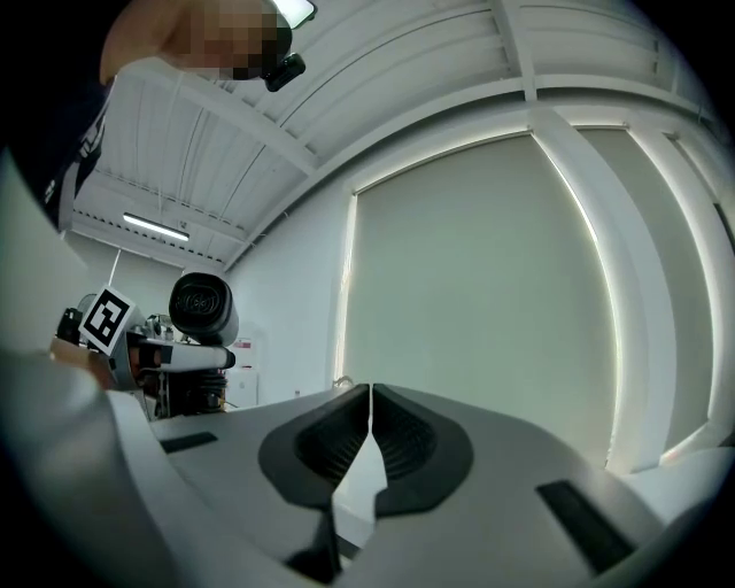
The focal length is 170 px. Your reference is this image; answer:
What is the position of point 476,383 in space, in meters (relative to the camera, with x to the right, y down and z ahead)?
(0.520, 0.432, 0.715)

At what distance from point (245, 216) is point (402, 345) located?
9.334 feet

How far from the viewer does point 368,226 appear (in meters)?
1.367

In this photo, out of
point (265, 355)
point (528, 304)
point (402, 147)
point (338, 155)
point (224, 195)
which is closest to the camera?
point (528, 304)

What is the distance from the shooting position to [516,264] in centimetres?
73.3

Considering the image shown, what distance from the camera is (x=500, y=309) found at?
2.424 feet

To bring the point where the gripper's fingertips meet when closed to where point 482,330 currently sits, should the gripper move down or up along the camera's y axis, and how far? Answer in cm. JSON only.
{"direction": "down", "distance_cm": 12.4}

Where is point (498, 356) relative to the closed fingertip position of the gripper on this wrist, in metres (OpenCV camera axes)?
(0.625, 0.244, 0.583)

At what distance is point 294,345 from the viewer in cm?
129.6

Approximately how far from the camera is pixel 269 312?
1681 mm

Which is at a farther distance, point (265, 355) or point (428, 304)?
point (265, 355)

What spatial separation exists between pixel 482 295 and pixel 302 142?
6.529 ft

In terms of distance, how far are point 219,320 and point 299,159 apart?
1817 millimetres

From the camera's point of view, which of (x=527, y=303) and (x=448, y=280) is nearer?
(x=527, y=303)

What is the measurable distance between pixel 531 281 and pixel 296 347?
156.6cm

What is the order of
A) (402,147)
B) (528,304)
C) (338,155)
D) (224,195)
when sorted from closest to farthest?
(528,304), (402,147), (338,155), (224,195)

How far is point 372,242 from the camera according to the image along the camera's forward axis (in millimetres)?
1295

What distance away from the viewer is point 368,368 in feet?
3.451

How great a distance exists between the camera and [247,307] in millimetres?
2150

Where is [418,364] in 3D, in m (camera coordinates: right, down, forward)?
(0.270, 0.384, 0.892)

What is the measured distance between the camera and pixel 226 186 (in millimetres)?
1631

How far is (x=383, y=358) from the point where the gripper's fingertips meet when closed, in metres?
0.973

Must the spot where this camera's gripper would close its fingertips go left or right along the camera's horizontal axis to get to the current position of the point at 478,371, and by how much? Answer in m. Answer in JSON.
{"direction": "right", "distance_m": 0.537}

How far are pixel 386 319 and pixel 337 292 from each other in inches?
16.16

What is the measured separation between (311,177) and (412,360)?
6.065 feet

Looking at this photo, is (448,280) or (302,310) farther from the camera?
(302,310)

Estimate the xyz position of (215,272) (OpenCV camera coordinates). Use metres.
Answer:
(-3.730, -0.527, 3.386)
